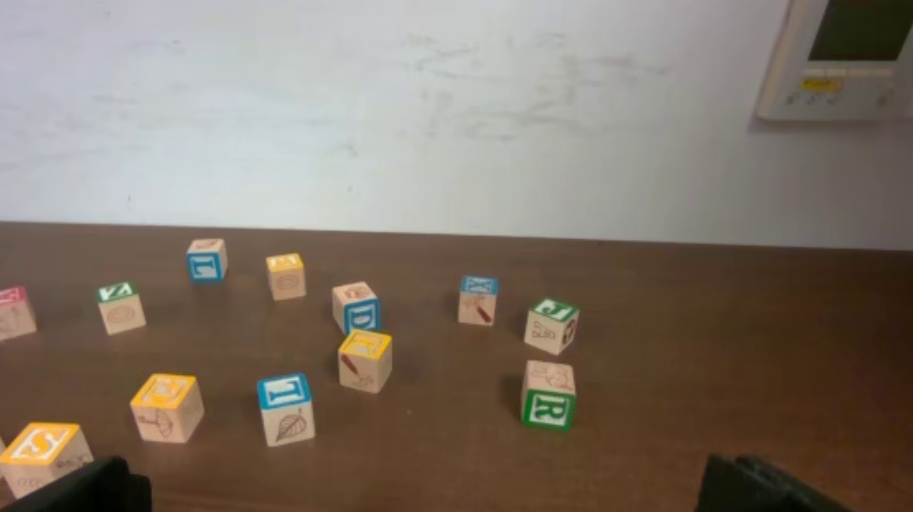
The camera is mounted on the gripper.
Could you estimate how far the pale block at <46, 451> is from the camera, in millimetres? 286 mm
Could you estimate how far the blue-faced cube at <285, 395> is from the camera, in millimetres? 329 mm
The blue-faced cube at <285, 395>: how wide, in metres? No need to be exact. 0.03 m
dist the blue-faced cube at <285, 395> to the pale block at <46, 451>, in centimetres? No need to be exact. 13 cm
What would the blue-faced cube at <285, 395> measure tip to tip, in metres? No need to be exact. 0.04 m
